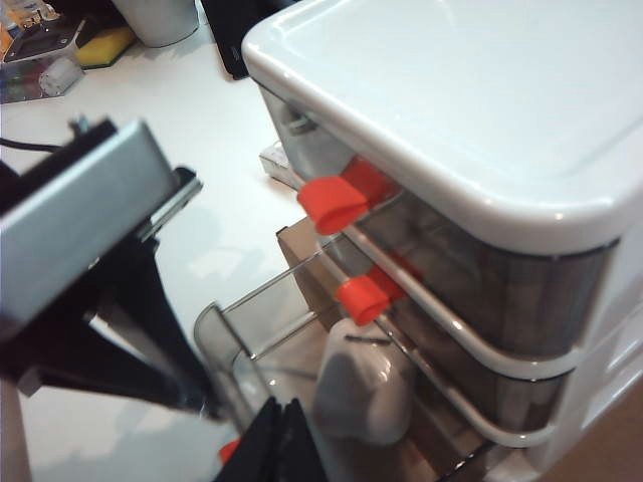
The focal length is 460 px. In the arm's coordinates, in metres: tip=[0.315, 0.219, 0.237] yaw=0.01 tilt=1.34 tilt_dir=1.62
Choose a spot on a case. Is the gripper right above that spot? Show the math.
Case: at (365, 392)
Going straight down, the gripper lands: below the picture
Error right in the picture ≈ 0.008 m
Error up in the picture ≈ 0.054 m
Picture right, in the arm's axes = (cos(yaw), sin(yaw)) = (cos(0.01), sin(0.01)) = (1.000, 0.010)
Picture up, in the arm's axes = (-sin(yaw), cos(yaw)) = (-0.010, 1.000)
Move = error right × picture right + error up × picture up = 0.008 × (1.000, 0.010) + 0.054 × (-0.010, 1.000) = (0.007, 0.054) m
Goal = tip + move = (0.315, 0.219) + (0.007, 0.054) = (0.322, 0.273) m
Length of the move = √(0.007² + 0.054²) = 0.054 m
Lined up (within 0.02 m)? 0.054 ≥ 0.02, so no
